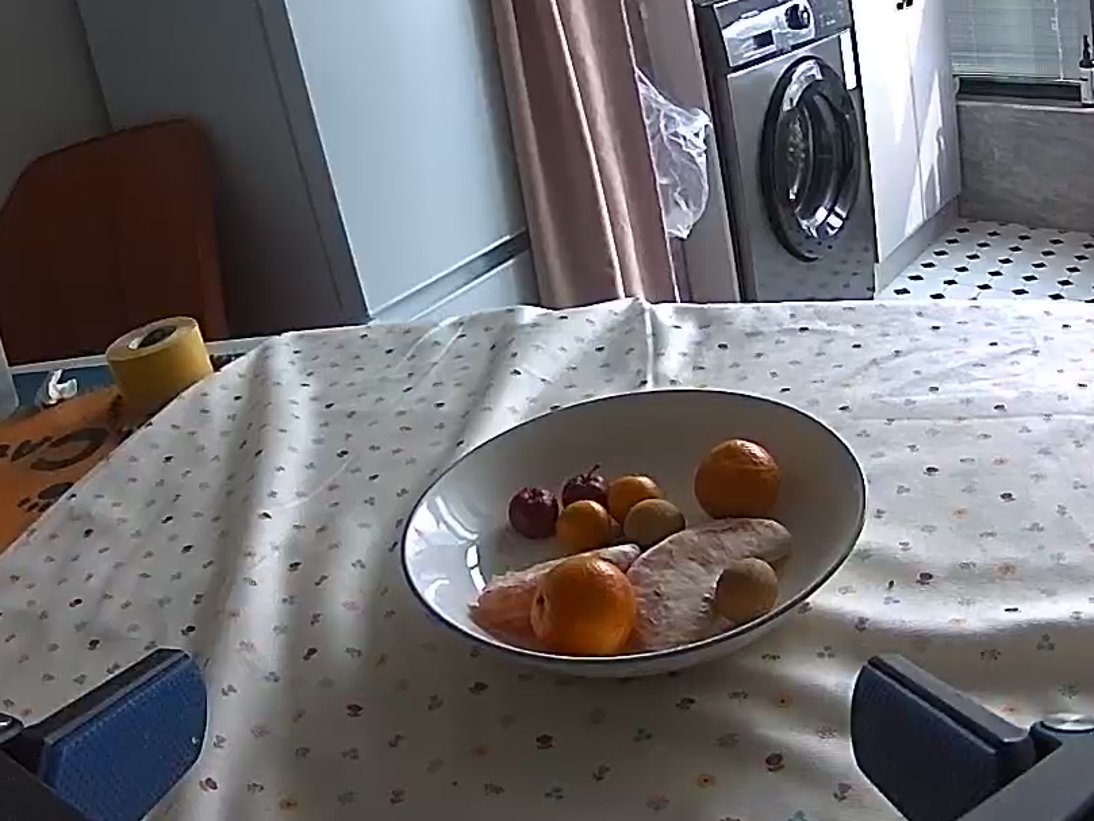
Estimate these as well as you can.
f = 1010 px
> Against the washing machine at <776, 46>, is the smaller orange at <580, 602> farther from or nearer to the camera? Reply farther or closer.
Closer
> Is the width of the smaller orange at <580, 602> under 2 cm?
Nope
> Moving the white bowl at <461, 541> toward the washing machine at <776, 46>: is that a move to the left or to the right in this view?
Right
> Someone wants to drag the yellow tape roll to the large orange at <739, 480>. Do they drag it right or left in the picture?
Right
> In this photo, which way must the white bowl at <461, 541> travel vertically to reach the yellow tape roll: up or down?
Up
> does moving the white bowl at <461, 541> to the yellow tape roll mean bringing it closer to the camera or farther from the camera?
Farther
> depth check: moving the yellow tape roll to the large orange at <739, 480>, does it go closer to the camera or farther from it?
Closer
